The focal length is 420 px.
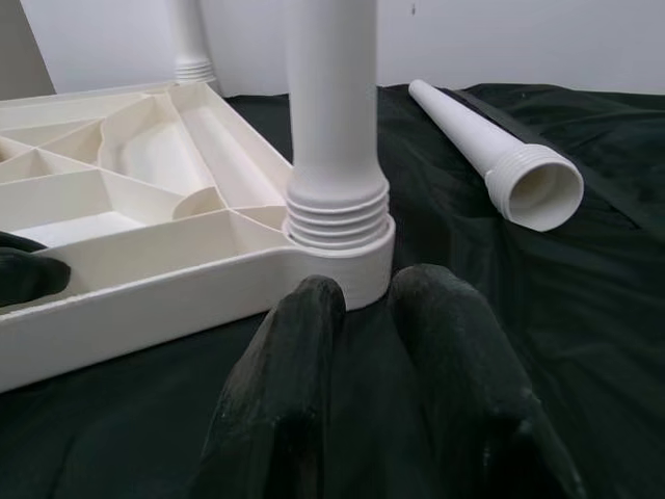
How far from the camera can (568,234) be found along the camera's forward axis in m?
0.26

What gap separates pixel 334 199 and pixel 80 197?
201 millimetres

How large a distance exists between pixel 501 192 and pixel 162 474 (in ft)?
0.76

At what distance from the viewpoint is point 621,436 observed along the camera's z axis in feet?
0.47

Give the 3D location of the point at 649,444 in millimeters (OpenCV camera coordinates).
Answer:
(107, 67, 140)

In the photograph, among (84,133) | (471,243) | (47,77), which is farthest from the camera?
(47,77)

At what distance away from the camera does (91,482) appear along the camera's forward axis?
5.37 inches

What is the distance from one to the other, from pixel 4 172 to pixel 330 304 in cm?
31.3

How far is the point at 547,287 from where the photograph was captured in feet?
0.71

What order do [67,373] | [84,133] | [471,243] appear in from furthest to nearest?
1. [84,133]
2. [471,243]
3. [67,373]

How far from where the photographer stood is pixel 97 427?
0.504 feet

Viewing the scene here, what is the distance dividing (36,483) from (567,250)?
0.878ft

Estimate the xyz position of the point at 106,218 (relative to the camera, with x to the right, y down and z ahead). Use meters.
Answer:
(-0.152, -0.017, 0.283)

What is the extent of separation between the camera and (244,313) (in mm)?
195

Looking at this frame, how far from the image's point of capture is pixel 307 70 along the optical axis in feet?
0.50

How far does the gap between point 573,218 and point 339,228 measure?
0.19 meters

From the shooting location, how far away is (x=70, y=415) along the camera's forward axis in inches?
6.22

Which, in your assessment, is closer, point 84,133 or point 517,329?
point 517,329

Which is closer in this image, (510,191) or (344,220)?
(344,220)

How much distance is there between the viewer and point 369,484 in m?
0.13

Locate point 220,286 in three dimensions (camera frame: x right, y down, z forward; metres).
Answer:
(-0.048, 0.018, 0.180)

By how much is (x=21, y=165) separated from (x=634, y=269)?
39.8cm

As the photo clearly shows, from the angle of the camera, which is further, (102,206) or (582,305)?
(102,206)
